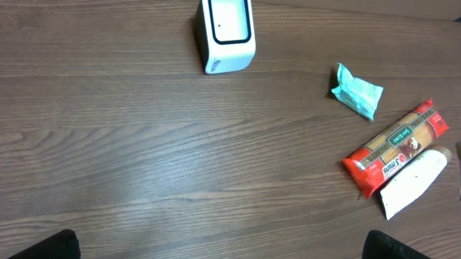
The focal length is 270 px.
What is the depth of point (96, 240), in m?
0.393
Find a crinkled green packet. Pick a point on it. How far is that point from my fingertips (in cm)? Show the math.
Where the fingertips would meet: pixel (213, 245), depth ≈ 9.5 cm
Crinkled green packet: pixel (356, 92), depth ≈ 56.8 cm
Ahead = object depth - fingertip depth = 56.8 - 9.5 = 47.3 cm
Right of the fingertips ≈ 29.8 cm
Down from the fingertips ≈ -15.6 cm
Straight-line distance = √(ahead² + right² + down²) = √(47.3² + 29.8² + (-15.6)²) = 58.0 cm
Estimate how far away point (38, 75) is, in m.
0.414
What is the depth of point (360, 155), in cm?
54.1
